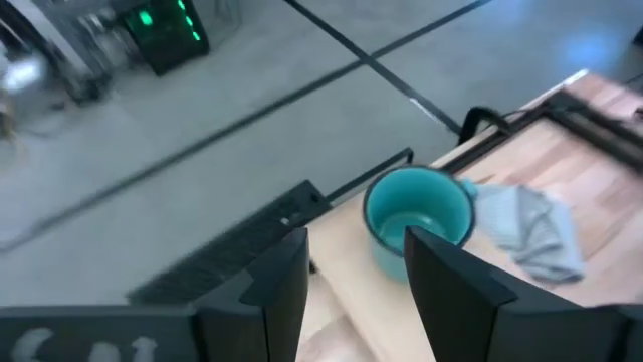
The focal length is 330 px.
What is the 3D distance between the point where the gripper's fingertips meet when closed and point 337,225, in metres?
0.33

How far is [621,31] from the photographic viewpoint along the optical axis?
6.915 ft

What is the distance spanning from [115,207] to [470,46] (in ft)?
7.99

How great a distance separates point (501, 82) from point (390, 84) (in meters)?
0.67

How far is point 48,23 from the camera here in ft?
7.21

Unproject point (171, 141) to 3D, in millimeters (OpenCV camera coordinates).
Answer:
(-957, -272, 2025)

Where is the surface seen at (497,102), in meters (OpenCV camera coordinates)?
(1.005, -0.480, 1.877)

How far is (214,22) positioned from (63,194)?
182.2cm

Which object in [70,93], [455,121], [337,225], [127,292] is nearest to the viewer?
[337,225]

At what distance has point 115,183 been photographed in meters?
1.88

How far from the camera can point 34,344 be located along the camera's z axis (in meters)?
0.04

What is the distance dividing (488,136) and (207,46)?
2445 millimetres

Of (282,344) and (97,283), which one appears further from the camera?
(97,283)

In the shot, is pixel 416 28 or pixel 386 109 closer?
pixel 386 109

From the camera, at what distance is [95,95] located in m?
2.37

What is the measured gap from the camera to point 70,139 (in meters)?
2.15

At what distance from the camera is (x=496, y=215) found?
546 mm

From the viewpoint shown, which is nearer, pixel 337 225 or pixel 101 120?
pixel 337 225

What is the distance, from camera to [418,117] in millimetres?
1888

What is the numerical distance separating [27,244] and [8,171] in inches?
26.57

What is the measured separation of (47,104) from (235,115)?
1.54 m

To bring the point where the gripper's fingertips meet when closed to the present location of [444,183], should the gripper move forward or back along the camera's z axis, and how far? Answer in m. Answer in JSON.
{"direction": "forward", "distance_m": 0.269}

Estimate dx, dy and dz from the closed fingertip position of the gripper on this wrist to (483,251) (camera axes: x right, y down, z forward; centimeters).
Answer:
(18.7, 6.4, 29.2)

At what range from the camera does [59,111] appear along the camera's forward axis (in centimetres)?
233.9

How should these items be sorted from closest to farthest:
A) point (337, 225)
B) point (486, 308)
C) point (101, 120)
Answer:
point (486, 308), point (337, 225), point (101, 120)

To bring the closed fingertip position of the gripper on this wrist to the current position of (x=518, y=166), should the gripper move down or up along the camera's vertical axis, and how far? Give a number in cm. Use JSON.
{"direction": "up", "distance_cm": 5.5}

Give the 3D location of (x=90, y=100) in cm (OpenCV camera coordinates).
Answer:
(-172.4, -62.6, 237.8)
